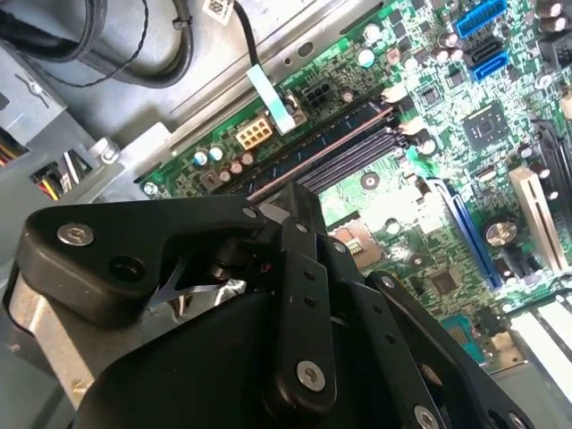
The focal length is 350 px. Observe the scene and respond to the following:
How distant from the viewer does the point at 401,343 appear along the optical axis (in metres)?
0.082

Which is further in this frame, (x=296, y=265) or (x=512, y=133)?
(x=512, y=133)

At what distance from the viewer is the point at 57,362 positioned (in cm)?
6.4

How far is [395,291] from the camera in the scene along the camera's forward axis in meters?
0.113

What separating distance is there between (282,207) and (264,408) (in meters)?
0.092

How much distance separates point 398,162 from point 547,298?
174 millimetres

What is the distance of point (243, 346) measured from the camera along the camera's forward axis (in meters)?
0.072

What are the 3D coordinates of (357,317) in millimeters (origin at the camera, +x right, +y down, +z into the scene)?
(18, 26, 87)

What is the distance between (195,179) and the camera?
8.75 inches

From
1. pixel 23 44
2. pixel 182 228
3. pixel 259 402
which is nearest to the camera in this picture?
pixel 259 402

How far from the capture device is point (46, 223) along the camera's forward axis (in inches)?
2.70

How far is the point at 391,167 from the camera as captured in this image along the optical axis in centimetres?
21.8

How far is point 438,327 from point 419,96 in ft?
0.455

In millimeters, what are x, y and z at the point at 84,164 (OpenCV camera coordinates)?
(-127, -31, 222)

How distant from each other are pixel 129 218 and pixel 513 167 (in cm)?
22.4

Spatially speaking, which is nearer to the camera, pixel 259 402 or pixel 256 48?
pixel 259 402

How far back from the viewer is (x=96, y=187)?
18.8 cm

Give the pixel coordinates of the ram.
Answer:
(326,142)
